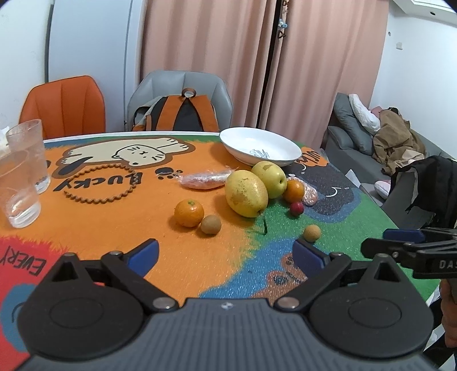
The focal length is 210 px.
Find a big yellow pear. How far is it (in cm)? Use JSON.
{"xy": [246, 195], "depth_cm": 29.2}
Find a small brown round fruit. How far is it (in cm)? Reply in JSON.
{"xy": [210, 226], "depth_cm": 27.2}
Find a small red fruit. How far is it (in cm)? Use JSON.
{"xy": [296, 209], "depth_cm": 32.9}
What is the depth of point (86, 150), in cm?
43.3
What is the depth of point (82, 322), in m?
0.042
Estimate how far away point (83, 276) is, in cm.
6.5
